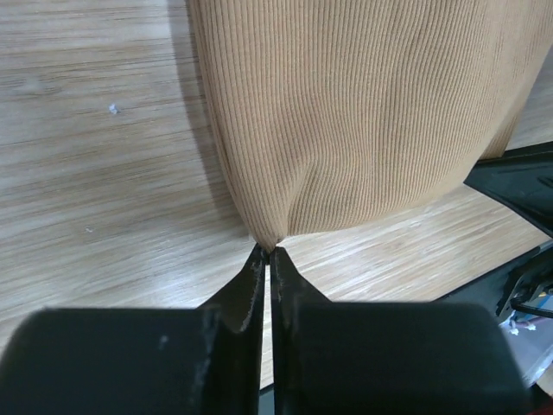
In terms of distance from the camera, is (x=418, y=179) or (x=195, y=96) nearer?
(x=195, y=96)

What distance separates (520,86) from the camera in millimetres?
178

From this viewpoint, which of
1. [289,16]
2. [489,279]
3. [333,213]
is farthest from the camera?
[489,279]

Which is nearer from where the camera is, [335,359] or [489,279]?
[335,359]

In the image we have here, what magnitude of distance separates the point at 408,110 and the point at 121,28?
11.4 cm

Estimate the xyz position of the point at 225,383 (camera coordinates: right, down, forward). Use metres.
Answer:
(-0.006, 0.022, 0.042)

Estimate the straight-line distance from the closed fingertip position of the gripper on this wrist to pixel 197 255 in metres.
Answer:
0.031

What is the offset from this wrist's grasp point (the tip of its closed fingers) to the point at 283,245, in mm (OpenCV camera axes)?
(7, -1, 17)

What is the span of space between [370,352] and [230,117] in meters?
0.098

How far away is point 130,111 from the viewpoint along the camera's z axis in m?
0.104

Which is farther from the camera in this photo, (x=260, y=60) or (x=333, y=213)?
(x=333, y=213)

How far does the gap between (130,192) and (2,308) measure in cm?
5.9

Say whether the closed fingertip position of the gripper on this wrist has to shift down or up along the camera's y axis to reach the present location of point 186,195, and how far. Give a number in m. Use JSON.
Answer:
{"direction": "up", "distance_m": 0.023}

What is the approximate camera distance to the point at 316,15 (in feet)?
0.378

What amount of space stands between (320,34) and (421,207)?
0.426 feet

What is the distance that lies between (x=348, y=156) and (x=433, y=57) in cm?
5.3

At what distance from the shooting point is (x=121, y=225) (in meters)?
0.121

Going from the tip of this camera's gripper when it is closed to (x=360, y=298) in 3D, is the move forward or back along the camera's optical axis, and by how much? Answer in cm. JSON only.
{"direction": "forward", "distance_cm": 7.8}

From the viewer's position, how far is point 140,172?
11.5cm

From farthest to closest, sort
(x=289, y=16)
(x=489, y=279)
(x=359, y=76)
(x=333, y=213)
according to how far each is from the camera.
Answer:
(x=489, y=279), (x=333, y=213), (x=359, y=76), (x=289, y=16)

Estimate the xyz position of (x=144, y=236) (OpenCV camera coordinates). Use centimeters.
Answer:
(-5.0, 1.0, 12.8)

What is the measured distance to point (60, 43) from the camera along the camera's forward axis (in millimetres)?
88

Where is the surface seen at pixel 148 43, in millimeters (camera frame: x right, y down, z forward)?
(-37, -48, 97)

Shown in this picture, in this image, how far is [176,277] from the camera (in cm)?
14.5

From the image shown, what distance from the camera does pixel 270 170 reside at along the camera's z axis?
0.130 m

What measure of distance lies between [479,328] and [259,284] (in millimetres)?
69

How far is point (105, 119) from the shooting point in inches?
4.01
